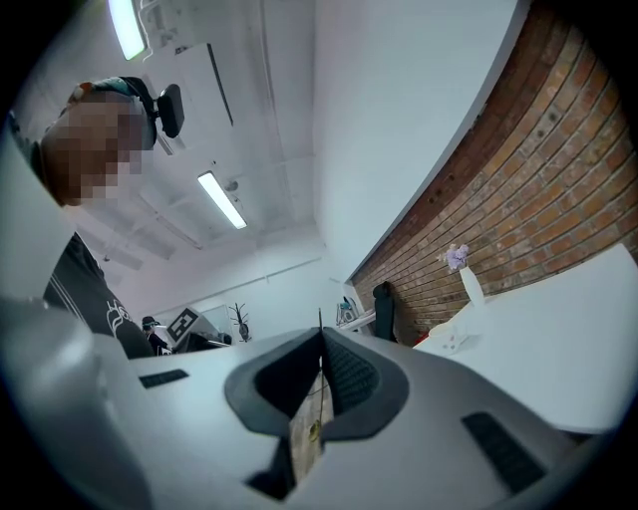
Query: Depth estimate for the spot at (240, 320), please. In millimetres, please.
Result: Its depth is about 2686 millimetres.
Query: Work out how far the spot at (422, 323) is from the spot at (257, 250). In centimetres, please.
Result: Straight line: 331.9 centimetres.
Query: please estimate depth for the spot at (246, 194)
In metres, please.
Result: 2.358 metres.
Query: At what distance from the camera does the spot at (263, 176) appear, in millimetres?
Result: The camera is 2165 millimetres from the spot at (263, 176).
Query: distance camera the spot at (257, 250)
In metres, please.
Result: The depth is 3.345 metres.
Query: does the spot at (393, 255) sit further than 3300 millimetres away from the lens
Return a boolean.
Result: False
